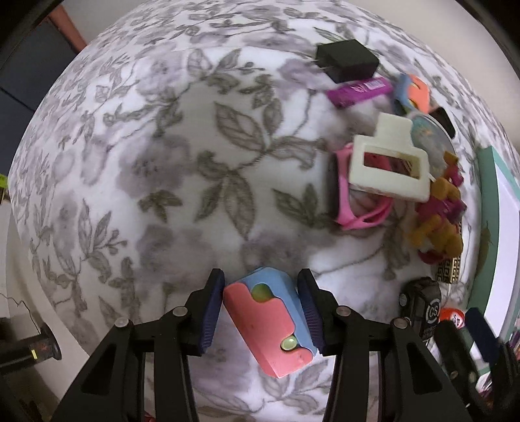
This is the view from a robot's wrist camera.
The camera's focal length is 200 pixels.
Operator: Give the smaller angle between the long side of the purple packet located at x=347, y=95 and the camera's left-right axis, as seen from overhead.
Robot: approx. 29°
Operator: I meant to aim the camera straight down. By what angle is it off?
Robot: approx. 10°
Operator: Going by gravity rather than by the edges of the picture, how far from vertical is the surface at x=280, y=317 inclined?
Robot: approx. 81°
